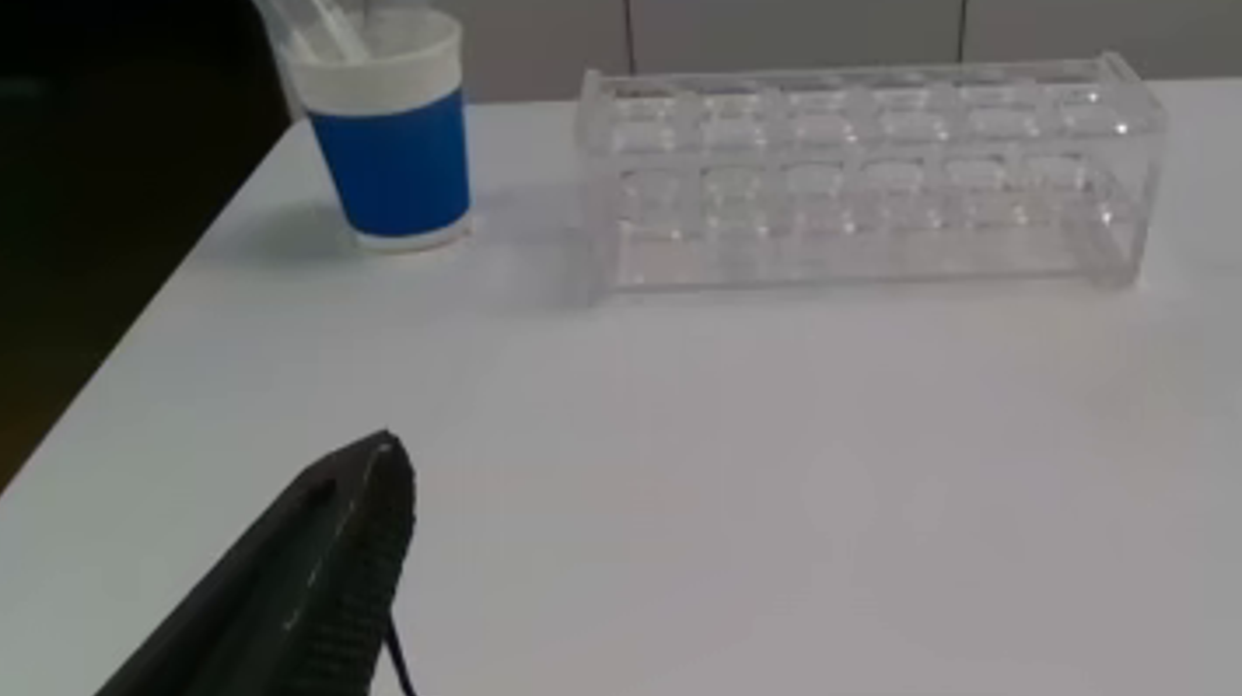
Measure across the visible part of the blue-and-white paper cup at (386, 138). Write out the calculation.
True size ≈ 6.6 cm
Edge pixels: (327, 163), (463, 107)
Size in pixels = √((463 − 327)² + (163 − 107)²) = 147 px
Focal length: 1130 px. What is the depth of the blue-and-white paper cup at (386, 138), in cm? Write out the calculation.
Depth = focal length × true size / size in pixels = 1130 × 6.6 / 147 = 50.7 cm
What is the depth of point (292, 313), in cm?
49.0
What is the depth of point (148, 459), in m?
0.411
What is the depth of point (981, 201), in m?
0.476
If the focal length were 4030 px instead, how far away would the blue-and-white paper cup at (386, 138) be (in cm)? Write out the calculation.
Depth = focal length × true size / size in pixels = 4030 × 6.6 / 147 = 180.9 cm
